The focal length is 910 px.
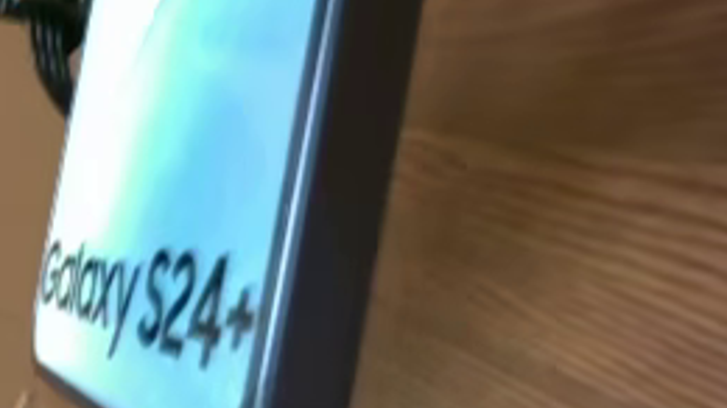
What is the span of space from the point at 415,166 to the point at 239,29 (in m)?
0.318

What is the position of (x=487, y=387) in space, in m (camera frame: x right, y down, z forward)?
(0.043, 0.065, 0.331)

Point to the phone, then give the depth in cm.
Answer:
(227, 138), 7.6 cm

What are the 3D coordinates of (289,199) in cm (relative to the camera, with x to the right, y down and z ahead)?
(-0.5, 0.0, 6.5)

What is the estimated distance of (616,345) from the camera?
0.292 m

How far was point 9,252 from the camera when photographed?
0.766 meters

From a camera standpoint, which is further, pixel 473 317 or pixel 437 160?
pixel 437 160

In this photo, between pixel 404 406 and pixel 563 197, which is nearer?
pixel 563 197

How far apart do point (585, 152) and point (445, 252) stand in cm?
7.1

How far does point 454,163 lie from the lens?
0.376 m

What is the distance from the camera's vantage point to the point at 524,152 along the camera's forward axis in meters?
0.347

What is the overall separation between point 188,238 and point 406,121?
1.102ft

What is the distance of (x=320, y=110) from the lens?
0.214 ft

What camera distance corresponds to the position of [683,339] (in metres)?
0.274

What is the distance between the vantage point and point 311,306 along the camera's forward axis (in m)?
0.064

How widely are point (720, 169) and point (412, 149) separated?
0.478 feet

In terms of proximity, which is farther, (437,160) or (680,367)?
(437,160)

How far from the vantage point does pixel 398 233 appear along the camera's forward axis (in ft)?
1.300
